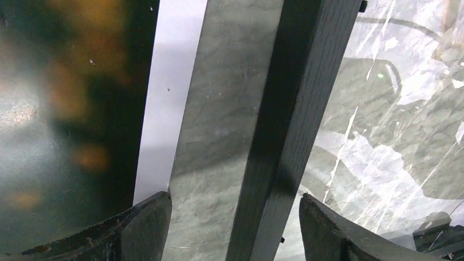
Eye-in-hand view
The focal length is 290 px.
Please estimate how far the black frame bar at 316,21 lies ahead of the gripper tips along its pointing axis. Give it in cm.
Answer:
approx. 2.7 cm
Does the end effector need a leftward or rightward shift to align with the black frame bar at 316,21?
Answer:
right
